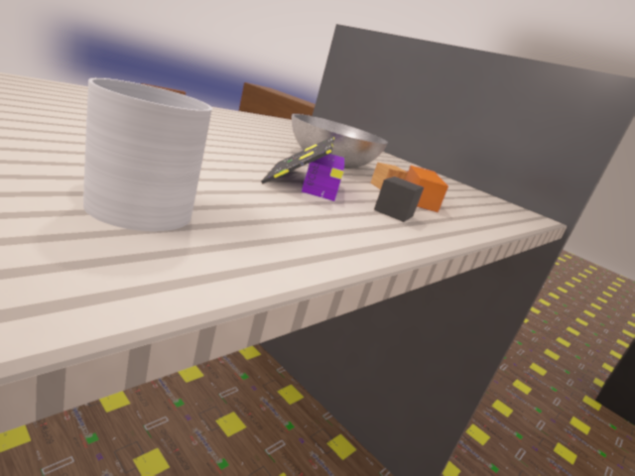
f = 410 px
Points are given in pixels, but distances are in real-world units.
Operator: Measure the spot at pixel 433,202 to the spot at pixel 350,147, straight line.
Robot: Roughly 16.6 centimeters.
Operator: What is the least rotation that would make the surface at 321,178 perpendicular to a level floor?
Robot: Roughly 0°.
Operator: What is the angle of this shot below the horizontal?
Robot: Roughly 21°.
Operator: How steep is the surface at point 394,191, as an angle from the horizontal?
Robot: Roughly 90°.
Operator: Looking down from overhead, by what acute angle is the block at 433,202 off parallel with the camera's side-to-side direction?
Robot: Roughly 87°.
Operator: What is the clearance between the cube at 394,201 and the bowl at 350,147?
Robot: Roughly 14.1 centimeters.
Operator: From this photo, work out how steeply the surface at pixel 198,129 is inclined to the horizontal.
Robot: Roughly 89°.
